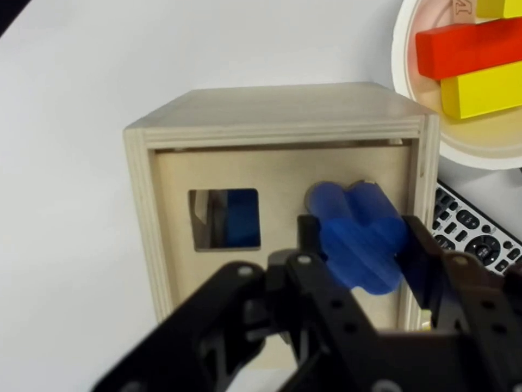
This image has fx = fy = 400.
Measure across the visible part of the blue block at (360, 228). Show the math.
Real size ≈ 5.0 cm
Endpoints: (347, 188), (383, 294)
Size in the image = √((383 - 347)² + (294 - 188)²) = 112 px
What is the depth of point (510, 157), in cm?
26.6
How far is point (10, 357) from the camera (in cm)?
39.8
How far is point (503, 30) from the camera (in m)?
0.252
